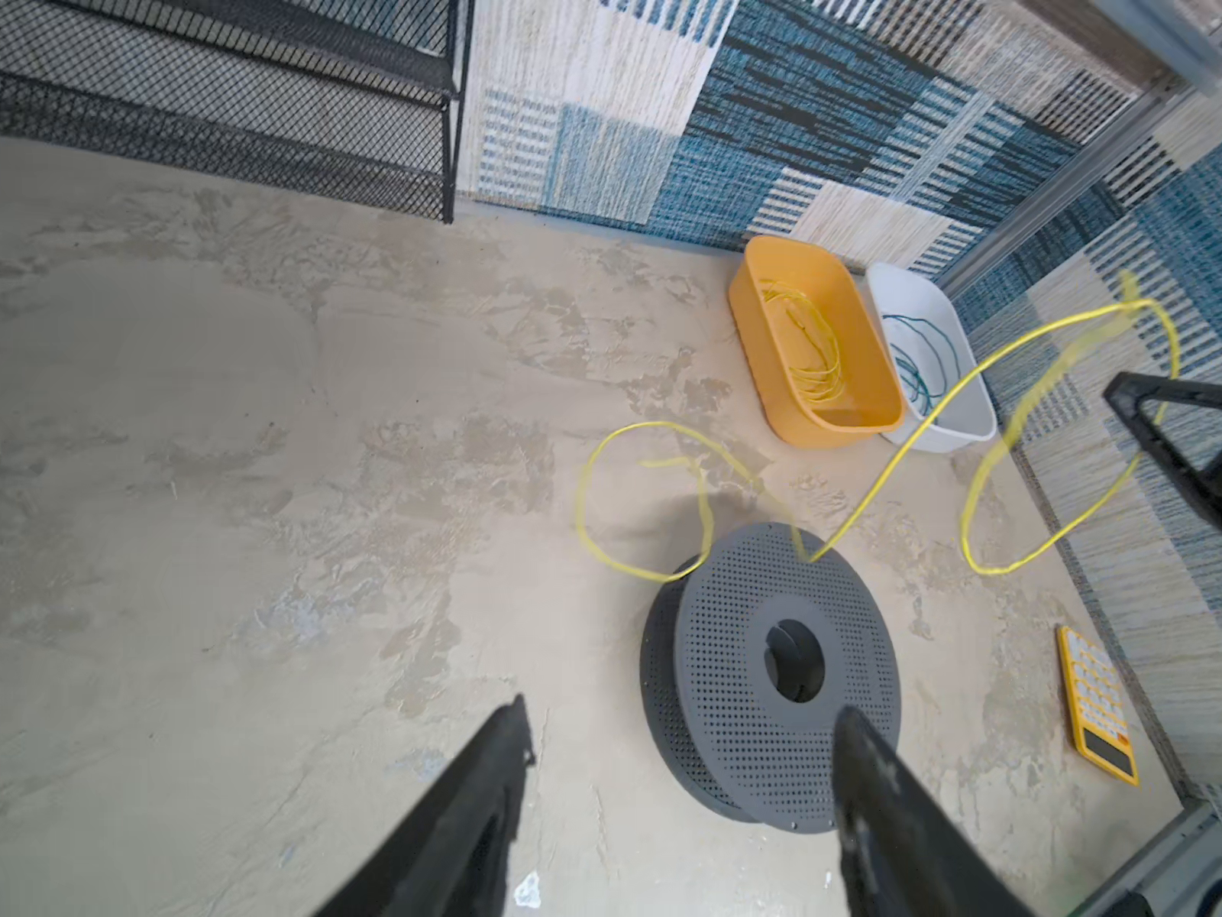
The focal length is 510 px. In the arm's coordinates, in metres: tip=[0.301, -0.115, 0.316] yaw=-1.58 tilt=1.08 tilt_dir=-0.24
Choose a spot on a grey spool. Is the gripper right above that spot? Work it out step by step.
Grey spool: pixel (803, 622)
Going straight down, the gripper lands at: (482, 776)
Gap right in the image ≈ 0.213 m
Gap up in the image ≈ 0.095 m
Image right, in the arm's axes = (cos(yaw), sin(yaw)) = (cos(-1.58), sin(-1.58)) = (-0.009, -1.000)
Image up, in the arm's axes = (-sin(yaw), cos(yaw)) = (1.000, -0.009)
Move = gap right · image right + gap up · image up = 0.213 · (-0.009, -1.000) + 0.095 · (1.000, -0.009) = (0.093, -0.214) m
New position = tip + move = (0.301, -0.115) + (0.093, -0.214) = (0.394, -0.329) m
Distance to move = √(0.093² + (-0.214)²) = 0.233 m
Lined up (within 0.02 m)? 0.233 ≥ 0.02, so no
